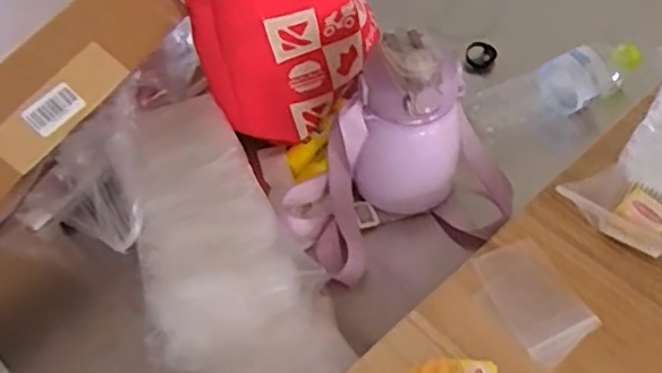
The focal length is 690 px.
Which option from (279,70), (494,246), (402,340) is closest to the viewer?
(402,340)

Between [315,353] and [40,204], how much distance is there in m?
0.329

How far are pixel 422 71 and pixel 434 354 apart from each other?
0.233 meters

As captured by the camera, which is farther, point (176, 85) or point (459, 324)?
point (176, 85)

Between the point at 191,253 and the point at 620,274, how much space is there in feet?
1.237

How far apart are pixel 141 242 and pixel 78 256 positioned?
137mm

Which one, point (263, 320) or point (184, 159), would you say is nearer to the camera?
point (263, 320)

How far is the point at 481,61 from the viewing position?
0.853m

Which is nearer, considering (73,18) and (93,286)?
(73,18)

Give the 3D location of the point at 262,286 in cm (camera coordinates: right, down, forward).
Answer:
(-6.0, 8.7, 60.1)

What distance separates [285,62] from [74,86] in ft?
0.660

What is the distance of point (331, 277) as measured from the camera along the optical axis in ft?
2.119

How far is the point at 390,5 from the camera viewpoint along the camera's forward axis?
1001 millimetres

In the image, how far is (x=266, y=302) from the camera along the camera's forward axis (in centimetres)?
59.7

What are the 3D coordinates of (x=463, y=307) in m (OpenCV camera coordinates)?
(0.111, 0.102, 0.577)

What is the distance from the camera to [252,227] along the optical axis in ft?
2.092

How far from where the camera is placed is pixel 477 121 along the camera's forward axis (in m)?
0.738

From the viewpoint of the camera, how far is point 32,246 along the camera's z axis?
70.6cm

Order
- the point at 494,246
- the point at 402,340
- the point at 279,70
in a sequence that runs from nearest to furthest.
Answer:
the point at 402,340, the point at 494,246, the point at 279,70

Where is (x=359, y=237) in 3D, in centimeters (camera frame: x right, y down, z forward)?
(2.9, 5.1, 68.9)

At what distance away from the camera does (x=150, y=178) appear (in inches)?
24.96

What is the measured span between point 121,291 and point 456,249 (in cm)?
34.7

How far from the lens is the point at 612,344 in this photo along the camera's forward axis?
1.825 ft
